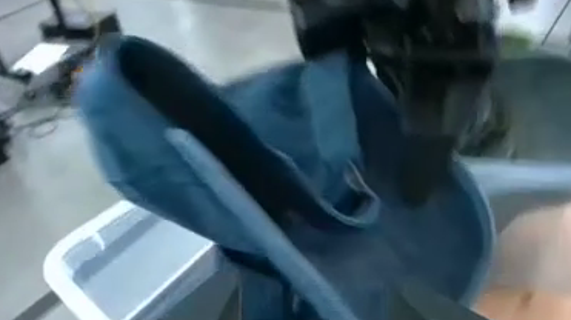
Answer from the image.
Give me the range from the camera to the spot at <385, 51>. 25.0 centimeters.
Pick the nearer of the spot at <323, 294> and the spot at <533, 293>. It looks like the spot at <323, 294> is nearer.
Tell me the distance from the camera to the spot at <508, 151>. Approximately 46.8 centimeters.
camera to the spot at <565, 117> distance pls It's about 45.7 centimeters away.
quick q: the spot at <5, 277> under 370 centimeters from the cam? yes
